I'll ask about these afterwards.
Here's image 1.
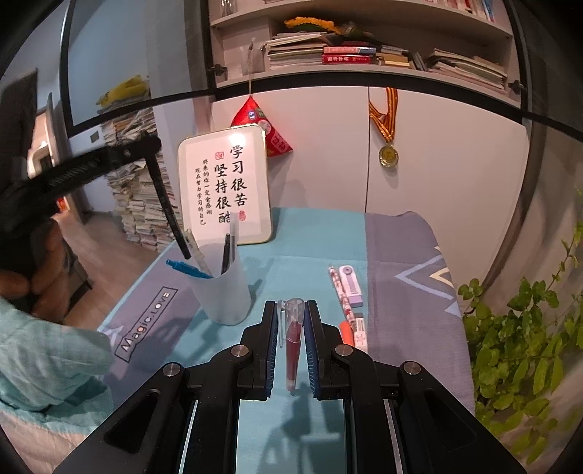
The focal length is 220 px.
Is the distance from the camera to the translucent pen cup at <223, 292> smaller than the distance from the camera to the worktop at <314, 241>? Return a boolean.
True
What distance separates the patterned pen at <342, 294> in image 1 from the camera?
30.9 centimetres.
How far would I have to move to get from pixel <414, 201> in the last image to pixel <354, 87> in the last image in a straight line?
37.3 centimetres.
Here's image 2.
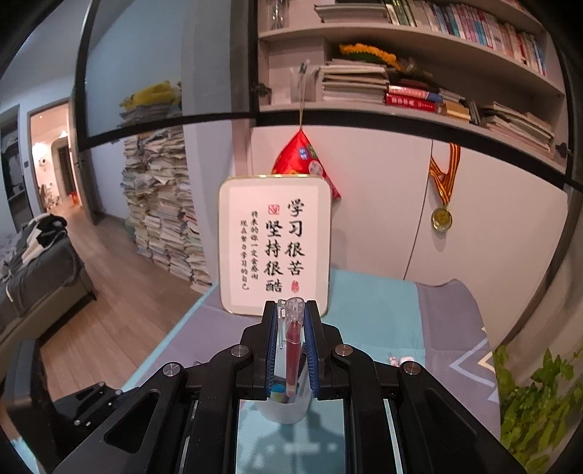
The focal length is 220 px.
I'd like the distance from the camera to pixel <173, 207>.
101.0 centimetres.
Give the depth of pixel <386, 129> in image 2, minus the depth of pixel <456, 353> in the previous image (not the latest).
25.8 centimetres.
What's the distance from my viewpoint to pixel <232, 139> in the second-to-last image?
39.8 centimetres.
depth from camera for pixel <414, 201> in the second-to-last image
59.4 centimetres.
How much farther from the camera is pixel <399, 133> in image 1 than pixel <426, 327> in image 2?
16.0 centimetres.
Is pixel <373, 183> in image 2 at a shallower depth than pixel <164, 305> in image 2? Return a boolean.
True
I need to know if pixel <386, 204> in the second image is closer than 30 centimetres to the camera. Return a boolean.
False
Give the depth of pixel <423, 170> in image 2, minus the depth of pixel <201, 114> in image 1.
-15.3 centimetres.
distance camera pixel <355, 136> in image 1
55.0 centimetres.
